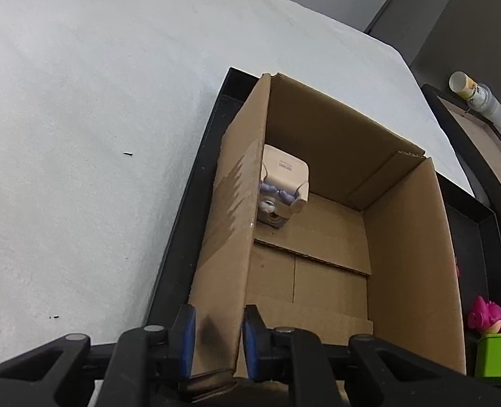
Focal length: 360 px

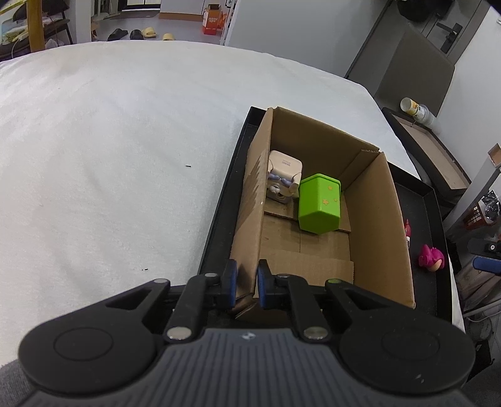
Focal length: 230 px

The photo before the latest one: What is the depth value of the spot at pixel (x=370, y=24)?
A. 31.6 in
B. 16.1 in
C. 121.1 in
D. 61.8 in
D

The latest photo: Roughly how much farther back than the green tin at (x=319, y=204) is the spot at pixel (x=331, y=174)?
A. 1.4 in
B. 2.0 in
B

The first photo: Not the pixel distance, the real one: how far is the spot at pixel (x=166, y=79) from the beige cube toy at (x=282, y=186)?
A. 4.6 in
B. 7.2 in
B

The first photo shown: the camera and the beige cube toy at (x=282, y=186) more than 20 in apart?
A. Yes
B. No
B

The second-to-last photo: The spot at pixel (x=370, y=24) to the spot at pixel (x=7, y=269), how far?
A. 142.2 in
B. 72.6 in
B

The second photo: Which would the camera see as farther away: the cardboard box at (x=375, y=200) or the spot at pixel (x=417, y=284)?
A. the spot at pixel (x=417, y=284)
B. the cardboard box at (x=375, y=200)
A

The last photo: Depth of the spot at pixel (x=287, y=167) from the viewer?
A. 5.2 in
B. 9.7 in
B

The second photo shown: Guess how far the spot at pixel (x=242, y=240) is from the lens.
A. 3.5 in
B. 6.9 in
B

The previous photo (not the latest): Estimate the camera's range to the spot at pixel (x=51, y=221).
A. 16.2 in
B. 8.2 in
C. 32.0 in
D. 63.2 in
B

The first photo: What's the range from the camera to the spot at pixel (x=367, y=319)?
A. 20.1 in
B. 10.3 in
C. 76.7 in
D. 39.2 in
B

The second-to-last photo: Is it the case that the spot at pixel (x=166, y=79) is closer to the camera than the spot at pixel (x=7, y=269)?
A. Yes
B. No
B

